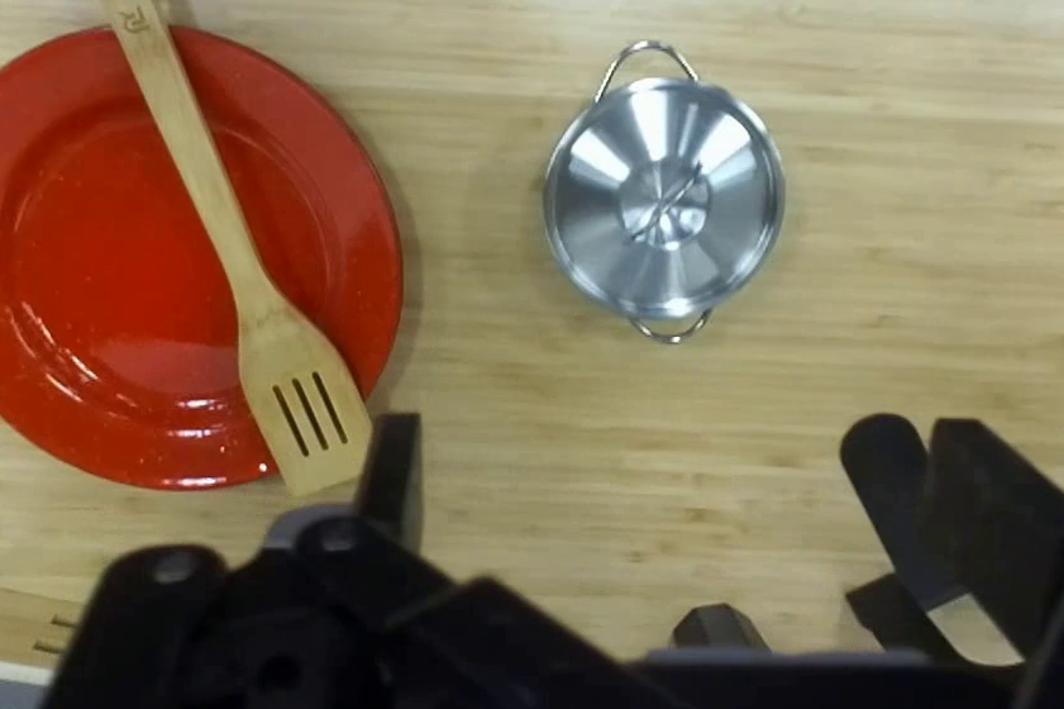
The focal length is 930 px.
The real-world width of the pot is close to 12.1 centimetres.
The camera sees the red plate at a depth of 52.1 centimetres.
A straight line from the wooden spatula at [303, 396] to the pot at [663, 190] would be 22.7 centimetres long.
